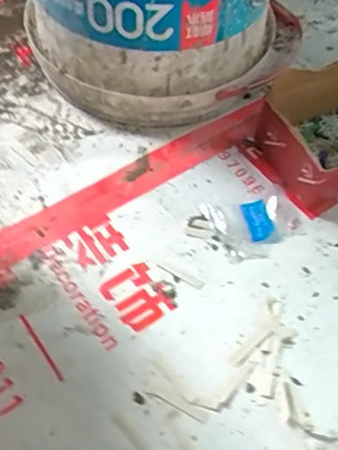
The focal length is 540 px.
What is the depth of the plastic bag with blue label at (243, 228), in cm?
57.4
